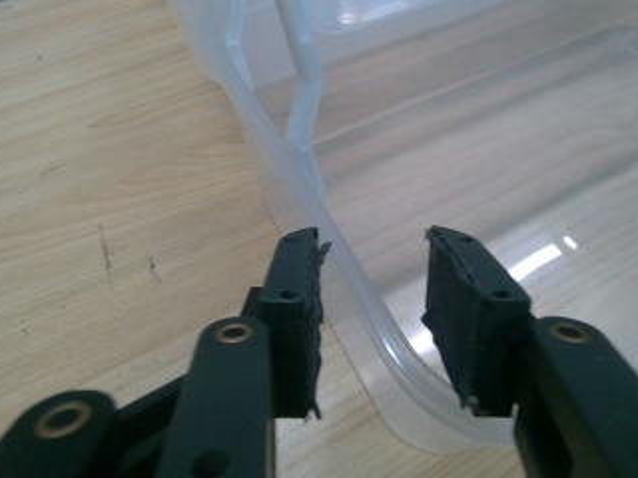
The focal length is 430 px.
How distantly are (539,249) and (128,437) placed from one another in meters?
0.21

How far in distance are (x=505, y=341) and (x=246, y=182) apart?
194mm

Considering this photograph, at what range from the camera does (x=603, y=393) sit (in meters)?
0.06

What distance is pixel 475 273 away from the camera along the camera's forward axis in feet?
0.27

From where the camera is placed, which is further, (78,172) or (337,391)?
(78,172)

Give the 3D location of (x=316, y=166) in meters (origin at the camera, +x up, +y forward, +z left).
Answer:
(0.042, 0.248, 0.002)

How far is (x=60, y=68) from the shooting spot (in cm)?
30.9

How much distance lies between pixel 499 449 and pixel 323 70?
24.5cm

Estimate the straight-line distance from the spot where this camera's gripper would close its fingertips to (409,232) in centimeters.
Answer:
11.7

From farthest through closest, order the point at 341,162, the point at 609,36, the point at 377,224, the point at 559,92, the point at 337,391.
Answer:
1. the point at 609,36
2. the point at 559,92
3. the point at 341,162
4. the point at 377,224
5. the point at 337,391

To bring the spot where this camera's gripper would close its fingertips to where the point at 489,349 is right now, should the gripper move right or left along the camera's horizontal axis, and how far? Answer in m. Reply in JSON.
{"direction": "right", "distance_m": 0.018}

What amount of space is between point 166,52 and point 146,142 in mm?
88

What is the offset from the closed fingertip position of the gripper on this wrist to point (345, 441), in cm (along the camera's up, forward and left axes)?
(-7.5, 6.1, 0.2)

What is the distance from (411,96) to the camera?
277mm

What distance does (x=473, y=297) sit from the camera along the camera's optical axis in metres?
0.08

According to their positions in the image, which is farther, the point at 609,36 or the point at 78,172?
the point at 609,36

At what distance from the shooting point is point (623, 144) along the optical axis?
24.7cm

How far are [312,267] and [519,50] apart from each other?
28.6 cm

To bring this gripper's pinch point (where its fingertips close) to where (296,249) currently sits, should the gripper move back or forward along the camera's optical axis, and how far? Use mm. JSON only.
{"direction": "back", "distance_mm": 18}

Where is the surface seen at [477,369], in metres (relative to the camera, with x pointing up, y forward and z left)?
(-0.024, 0.078, -0.029)

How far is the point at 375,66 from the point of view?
0.967ft

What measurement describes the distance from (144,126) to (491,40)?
0.24 m

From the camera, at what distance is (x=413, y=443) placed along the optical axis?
0.17 m

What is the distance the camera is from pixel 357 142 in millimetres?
259

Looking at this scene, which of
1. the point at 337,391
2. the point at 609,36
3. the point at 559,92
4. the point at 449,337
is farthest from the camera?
the point at 609,36

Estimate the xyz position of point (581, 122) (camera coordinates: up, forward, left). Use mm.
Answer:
(71, 258, -160)

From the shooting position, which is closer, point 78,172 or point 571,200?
point 571,200
